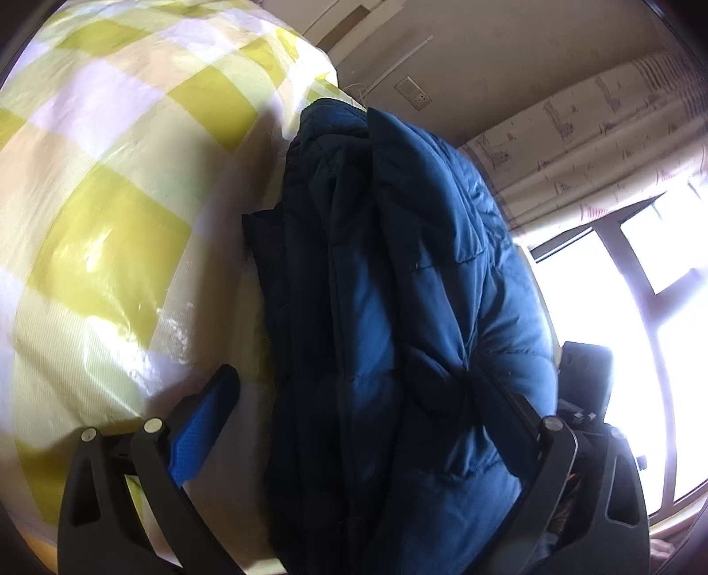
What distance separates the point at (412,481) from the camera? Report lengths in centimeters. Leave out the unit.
7.7
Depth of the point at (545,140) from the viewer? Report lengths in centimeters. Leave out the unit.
79.3
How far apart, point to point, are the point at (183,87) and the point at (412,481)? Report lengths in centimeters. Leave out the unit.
20.9
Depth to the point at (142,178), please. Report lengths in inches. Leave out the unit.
3.1
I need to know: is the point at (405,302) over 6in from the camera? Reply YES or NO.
NO.
